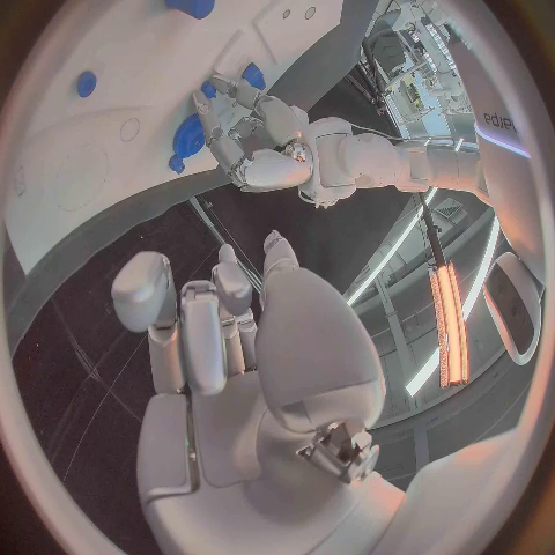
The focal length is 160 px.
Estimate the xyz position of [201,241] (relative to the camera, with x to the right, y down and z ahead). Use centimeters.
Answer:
(-39.8, -16.0, 82.0)

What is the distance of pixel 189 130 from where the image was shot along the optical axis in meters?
0.161

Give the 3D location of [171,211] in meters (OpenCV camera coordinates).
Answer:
(-0.499, -0.260, 0.654)

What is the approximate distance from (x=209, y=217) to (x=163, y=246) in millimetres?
330

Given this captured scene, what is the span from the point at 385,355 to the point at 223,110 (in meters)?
2.782

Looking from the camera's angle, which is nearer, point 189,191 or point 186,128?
point 186,128

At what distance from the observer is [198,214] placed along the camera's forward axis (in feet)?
2.651

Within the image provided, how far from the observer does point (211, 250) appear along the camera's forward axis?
2.853 feet

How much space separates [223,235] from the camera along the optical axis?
0.933 m

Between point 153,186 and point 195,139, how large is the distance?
0.097m

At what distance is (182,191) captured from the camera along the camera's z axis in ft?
0.963

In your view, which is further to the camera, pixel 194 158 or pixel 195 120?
pixel 194 158

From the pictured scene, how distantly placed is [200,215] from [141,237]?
1.210ft

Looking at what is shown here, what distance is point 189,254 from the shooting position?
29.18 inches

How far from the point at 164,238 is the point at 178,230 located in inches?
3.49

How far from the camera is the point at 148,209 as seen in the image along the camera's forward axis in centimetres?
22.3

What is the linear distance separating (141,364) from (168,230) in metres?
0.498

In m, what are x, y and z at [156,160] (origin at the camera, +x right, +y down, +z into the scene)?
(-0.166, -0.134, 0.164)

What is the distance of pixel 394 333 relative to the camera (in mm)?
1742

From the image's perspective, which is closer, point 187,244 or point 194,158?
point 194,158

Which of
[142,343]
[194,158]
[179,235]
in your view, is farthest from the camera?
[179,235]

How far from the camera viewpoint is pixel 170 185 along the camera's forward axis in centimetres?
24.0

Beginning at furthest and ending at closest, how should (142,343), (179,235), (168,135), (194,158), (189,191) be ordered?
(179,235) → (142,343) → (189,191) → (194,158) → (168,135)
